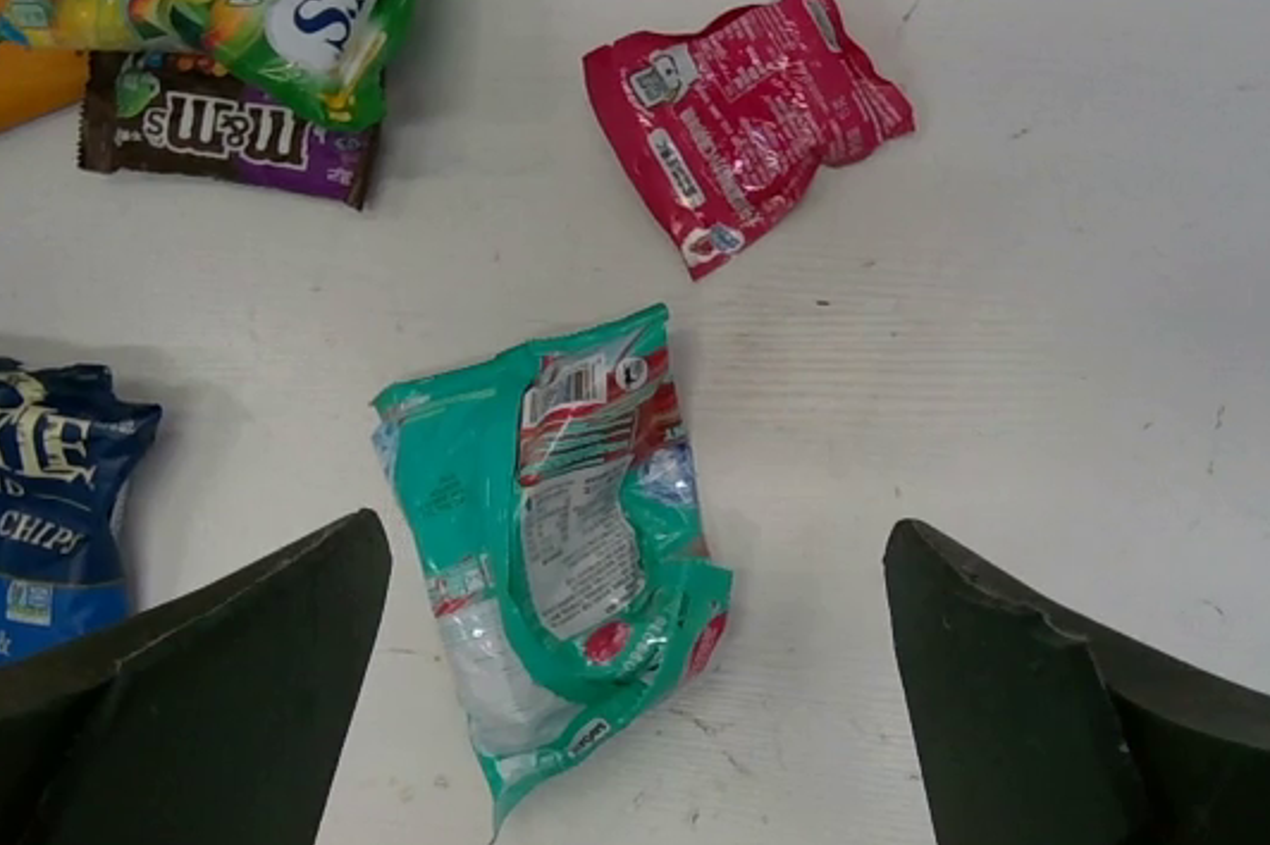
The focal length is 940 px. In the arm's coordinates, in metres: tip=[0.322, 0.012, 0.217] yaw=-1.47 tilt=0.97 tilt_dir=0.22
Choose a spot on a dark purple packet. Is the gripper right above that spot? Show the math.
Dark purple packet: at (165, 113)
Going straight down, the gripper lands at: (751, 519)
Gap right in the image ≈ -0.230 m
Gap up in the image ≈ 0.159 m
Image right, in the arm's axes = (cos(yaw), sin(yaw)) = (cos(-1.47), sin(-1.47)) = (0.101, -0.995)
Image up, in the arm's axes = (-sin(yaw), cos(yaw)) = (0.995, 0.101)
Move = gap right · image right + gap up · image up = -0.230 · (0.101, -0.995) + 0.159 · (0.995, 0.101) = (0.135, 0.245) m
Goal = tip + move = (0.322, 0.012) + (0.135, 0.245) = (0.457, 0.257) m
Length of the move = √(0.135² + 0.245²) = 0.280 m
Lined up (within 0.02 m)? 0.280 ≥ 0.02, so no
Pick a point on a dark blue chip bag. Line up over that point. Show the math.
Dark blue chip bag: at (22, 457)
Going straight down, the gripper lands at: (751, 519)
Gap right in the image ≈ -0.281 m
Gap up in the image ≈ 0.021 m
Image right, in the arm's axes = (cos(yaw), sin(yaw)) = (cos(-1.47), sin(-1.47)) = (0.101, -0.995)
Image up, in the arm's axes = (-sin(yaw), cos(yaw)) = (0.995, 0.101)
Move = gap right · image right + gap up · image up = -0.281 · (0.101, -0.995) + 0.021 · (0.995, 0.101) = (-0.007, 0.282) m
Goal = tip + move = (0.322, 0.012) + (-0.007, 0.282) = (0.315, 0.294) m
Length of the move = √((-0.007)² + 0.282²) = 0.282 m
Already lined up (within 0.02 m)? 0.282 ≥ 0.02, so no
